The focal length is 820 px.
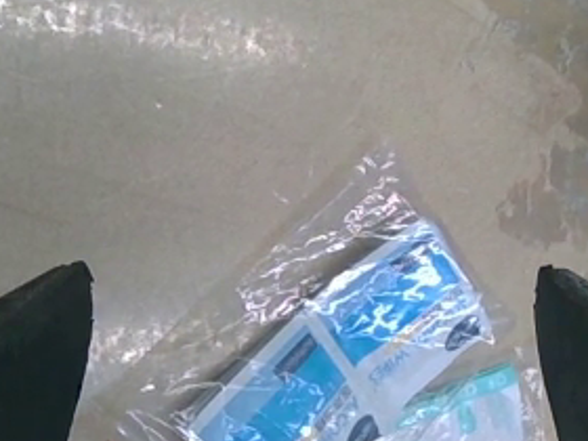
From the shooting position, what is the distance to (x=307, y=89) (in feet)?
0.823

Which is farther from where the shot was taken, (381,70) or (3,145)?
(381,70)

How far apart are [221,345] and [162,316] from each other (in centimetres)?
2.1

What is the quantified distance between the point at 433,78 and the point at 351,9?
4.0cm

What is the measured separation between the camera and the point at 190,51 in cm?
23.1

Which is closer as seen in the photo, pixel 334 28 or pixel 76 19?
pixel 76 19

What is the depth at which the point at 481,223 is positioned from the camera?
292 mm

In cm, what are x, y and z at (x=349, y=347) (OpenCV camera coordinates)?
(1.8, 3.9, 26.0)

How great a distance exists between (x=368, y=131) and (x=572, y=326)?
0.488 ft

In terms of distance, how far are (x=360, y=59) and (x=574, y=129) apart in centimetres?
10.3

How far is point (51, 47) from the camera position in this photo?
0.213 metres

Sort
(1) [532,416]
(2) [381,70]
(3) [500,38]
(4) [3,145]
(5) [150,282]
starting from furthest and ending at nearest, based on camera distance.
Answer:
1. (1) [532,416]
2. (3) [500,38]
3. (2) [381,70]
4. (5) [150,282]
5. (4) [3,145]

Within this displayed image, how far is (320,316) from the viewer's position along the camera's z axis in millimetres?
257

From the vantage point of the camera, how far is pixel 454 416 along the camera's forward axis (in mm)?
289

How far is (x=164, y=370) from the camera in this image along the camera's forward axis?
0.238m

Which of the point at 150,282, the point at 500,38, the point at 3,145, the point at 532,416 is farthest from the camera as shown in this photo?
the point at 532,416

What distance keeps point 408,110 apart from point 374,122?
1.4cm

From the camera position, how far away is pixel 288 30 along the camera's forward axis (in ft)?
0.804

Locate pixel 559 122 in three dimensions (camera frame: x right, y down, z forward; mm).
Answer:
(102, -37, 306)

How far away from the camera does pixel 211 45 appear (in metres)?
0.234

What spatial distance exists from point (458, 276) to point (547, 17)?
0.347ft

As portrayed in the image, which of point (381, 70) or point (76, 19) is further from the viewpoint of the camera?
point (381, 70)

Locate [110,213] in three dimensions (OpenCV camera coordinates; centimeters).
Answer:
(-4.9, -0.2, 22.6)
